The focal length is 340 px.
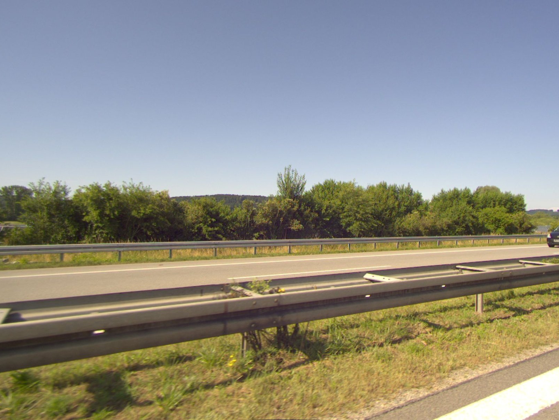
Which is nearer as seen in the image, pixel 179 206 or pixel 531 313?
pixel 531 313

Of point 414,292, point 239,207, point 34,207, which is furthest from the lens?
point 239,207

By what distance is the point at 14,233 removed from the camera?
894 inches

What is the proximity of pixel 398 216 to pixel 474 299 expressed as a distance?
31.4m

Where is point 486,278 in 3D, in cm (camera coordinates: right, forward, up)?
(325, 531, -103)

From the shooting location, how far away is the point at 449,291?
14.9ft

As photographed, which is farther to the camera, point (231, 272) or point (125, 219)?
point (125, 219)

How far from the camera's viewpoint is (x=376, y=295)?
389cm

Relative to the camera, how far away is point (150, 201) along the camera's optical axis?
2397cm

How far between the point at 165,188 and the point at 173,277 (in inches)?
714

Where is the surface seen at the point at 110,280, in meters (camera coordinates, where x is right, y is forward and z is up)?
(-4.33, 8.93, -1.73)

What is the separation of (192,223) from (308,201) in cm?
1029

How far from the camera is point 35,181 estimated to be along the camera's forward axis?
21.0m

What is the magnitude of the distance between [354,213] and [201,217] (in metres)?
14.5

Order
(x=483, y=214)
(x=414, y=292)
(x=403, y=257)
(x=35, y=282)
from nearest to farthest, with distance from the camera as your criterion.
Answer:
(x=414, y=292), (x=35, y=282), (x=403, y=257), (x=483, y=214)

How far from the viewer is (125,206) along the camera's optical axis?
2261 centimetres

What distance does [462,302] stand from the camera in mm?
5911

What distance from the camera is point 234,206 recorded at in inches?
1116

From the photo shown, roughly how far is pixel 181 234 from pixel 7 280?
16.0m

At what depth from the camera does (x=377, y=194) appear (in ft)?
120

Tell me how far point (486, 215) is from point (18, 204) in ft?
161

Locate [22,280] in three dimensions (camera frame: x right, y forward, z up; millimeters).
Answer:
(-6512, 8848, -1711)
